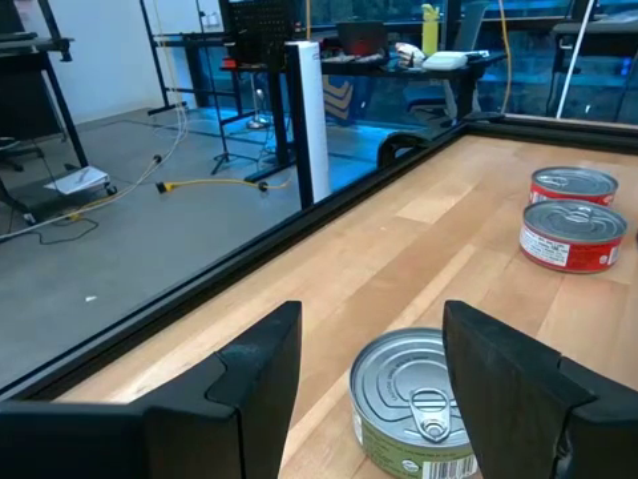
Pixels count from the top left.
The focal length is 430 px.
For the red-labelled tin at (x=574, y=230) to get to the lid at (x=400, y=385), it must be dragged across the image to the left.
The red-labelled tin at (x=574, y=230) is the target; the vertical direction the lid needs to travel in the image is up.
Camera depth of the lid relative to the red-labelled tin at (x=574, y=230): closer.
